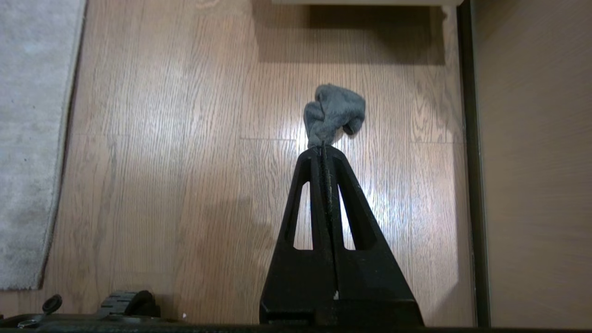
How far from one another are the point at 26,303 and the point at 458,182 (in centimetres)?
94.8

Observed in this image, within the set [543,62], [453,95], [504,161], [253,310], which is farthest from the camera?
[453,95]

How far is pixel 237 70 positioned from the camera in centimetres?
68.7

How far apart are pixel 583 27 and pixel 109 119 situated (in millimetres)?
852

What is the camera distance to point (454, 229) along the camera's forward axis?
2.047 feet

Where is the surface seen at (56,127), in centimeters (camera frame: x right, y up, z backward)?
(-53.2, 7.9, -66.6)

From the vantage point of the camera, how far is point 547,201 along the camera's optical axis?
427 mm

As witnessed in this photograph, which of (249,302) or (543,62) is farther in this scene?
(249,302)

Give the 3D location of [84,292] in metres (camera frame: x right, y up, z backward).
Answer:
(-0.437, -0.273, -0.617)

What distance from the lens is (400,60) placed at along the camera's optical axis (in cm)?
69.0

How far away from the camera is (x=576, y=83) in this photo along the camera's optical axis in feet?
1.267

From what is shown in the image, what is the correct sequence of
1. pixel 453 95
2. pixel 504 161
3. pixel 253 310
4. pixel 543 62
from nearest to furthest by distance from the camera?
pixel 543 62 < pixel 504 161 < pixel 253 310 < pixel 453 95

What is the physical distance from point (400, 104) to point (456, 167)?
0.602ft

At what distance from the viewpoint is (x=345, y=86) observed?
0.677 meters

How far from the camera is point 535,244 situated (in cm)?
44.7

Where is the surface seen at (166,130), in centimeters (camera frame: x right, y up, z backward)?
(-28.4, 7.3, -66.7)

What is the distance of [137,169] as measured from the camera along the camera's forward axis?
2.148ft

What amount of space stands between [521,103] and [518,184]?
5.29 inches

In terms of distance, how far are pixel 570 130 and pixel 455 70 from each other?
13.38 inches

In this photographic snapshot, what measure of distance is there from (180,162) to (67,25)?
0.440 meters

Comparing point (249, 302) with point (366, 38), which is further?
point (366, 38)

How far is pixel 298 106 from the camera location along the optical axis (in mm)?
670
